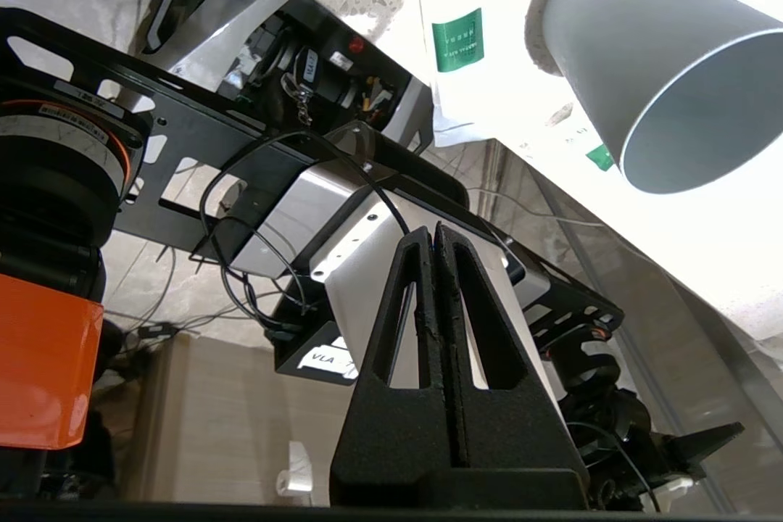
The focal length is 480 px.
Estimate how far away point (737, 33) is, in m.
0.16
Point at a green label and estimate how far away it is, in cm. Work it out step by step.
Pixel: (460, 33)
Edge pixels: (434, 44), (482, 37)
Apparent span = sqrt((482 - 434)^2 + (44 - 37)^2) = 49 px
Physical span ≈ 2.7 cm
Distance = focal length * physical span / apparent span = 480 * 2.7 / 49 = 26.4 cm
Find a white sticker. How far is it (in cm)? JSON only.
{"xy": [66, 88], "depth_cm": 30.2}
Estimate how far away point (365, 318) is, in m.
0.44
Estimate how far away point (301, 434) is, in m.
1.85
